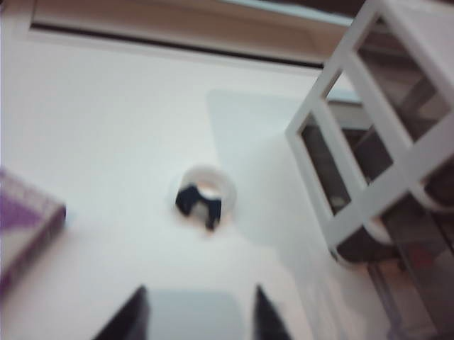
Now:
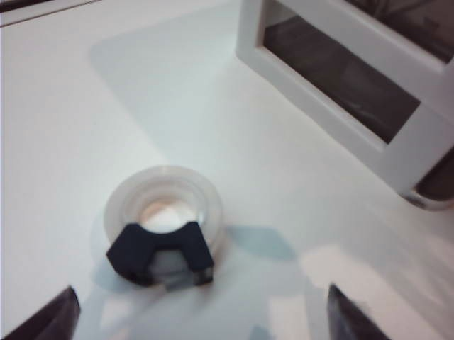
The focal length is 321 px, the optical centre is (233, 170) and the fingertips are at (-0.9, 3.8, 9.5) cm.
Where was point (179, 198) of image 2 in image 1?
[217, 187]
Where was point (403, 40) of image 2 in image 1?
[355, 166]
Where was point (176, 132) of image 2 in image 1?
[231, 155]
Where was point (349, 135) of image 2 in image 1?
[319, 205]
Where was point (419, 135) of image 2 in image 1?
[346, 219]
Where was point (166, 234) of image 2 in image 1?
[205, 199]
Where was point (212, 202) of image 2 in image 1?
[232, 195]
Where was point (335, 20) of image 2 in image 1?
[332, 140]
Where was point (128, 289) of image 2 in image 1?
[177, 212]
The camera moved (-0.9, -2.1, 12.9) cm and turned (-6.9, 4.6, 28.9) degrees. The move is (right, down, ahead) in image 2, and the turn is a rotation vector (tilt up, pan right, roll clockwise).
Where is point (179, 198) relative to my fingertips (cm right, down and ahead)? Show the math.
Same point in image 1: (217, 187)
Lens distortion: small
With the camera's turn undone = (217, 187) rotated by (6.9, -4.6, -28.9) degrees = (193, 162)
Shift in y = 162 - 198 = -36 px
Pixels from centre = 162 - 170 = -8 px
Depth = (focal length × move down - pixels from centre × move ahead) / shift = (321 × (-2.1) - (-8) × 12.9) / (-36) = (-674.1 - (-103.2)) / (-36) = -570.9 / (-36) = 15.9 cm
Right of the camera = (x - centre x) × depth / focal length = (179 - 233) × 15.9 / 321 = -2.7 cm
Down from the camera = (y - centre y) × depth / focal length = (198 - 170) × 15.9 / 321 = 1.4 cm
From the fingertips = (right, down, depth) - fingertips = (-2.7, 1.4, 15.9) - (-0.9, 3.8, 9.5) = (-1.8, -2.4, 6.4) cm
Would closing now pinch that exact spot? no
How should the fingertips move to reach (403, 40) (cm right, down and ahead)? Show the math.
Same point in image 1: (355, 166)
Lens distortion: small
With the camera's turn undone = (355, 166) rotated by (6.9, -4.6, -28.9) degrees = (303, 77)
Shift in x = 303 - 403 = -100 px
Pixels from centre = 303 - 233 = 70 px
Depth = (focal length × move right - pixels from centre × move ahead) / shift = (321 × (-0.9) - 70 × 12.9) / (-100) = (-288.9 - 903) / (-100) = -1191.9 / (-100) = 11.9 cm
Right of the camera = (x - centre x) × depth / focal length = (403 - 233) × 11.9 / 321 = 6.3 cm
Down from the camera = (y - centre y) × depth / focal length = (40 - 170) × 11.9 / 321 = -4.8 cm
From the fingertips = (right, down, depth) - fingertips = (6.3, -4.8, 11.9) - (-0.9, 3.8, 9.5) = (7.2, -8.6, 2.4) cm
Would closing now pinch that exact spot? no
